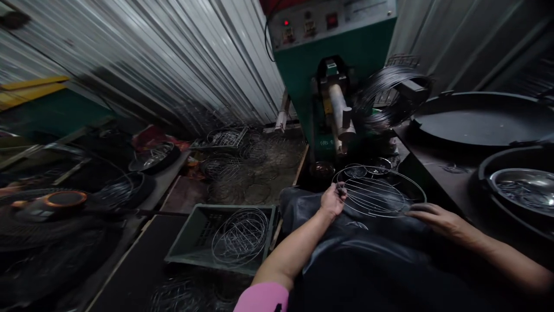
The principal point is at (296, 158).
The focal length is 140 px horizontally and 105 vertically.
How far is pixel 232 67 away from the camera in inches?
39.88

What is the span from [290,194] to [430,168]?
57.7 cm

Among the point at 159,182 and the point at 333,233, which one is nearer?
the point at 333,233

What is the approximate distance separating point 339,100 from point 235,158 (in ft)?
3.92

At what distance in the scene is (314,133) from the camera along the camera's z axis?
2.296 feet

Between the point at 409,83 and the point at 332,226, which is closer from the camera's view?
the point at 409,83

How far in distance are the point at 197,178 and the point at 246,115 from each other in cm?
93.6

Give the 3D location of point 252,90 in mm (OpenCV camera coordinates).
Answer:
(-376, -776, 1173)

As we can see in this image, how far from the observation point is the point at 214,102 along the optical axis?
4.247 feet

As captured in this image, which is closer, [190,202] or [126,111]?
[190,202]

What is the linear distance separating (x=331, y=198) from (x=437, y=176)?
0.45 meters

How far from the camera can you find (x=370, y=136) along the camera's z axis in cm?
90.8

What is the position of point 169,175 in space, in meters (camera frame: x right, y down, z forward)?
(-1.069, 0.194, 1.158)

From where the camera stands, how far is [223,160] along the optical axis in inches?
52.55

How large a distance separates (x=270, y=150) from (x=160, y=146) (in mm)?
1069

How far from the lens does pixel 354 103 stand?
502 millimetres

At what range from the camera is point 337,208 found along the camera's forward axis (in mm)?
389

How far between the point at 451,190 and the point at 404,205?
222 mm

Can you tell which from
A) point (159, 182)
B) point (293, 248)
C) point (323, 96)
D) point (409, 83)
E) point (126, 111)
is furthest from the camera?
point (126, 111)

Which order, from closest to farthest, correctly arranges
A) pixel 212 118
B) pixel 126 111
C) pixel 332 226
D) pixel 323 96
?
pixel 332 226 < pixel 323 96 < pixel 212 118 < pixel 126 111

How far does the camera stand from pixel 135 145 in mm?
1241

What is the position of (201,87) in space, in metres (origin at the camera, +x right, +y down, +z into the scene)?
(-0.809, -0.802, 1.169)

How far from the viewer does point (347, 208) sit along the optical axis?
46.8 cm
